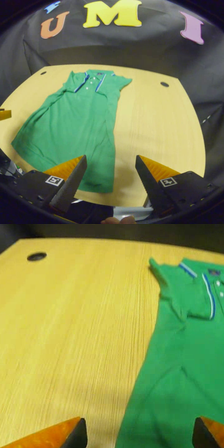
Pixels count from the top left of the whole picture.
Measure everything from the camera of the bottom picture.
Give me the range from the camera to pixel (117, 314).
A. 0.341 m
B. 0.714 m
A
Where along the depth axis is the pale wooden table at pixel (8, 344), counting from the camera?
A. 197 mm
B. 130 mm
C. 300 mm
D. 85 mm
C
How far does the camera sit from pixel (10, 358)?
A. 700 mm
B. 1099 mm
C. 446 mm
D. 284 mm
D
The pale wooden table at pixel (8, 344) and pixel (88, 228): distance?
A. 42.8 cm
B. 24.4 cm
A
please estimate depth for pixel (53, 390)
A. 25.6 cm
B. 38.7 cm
A
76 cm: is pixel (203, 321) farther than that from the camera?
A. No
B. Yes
A
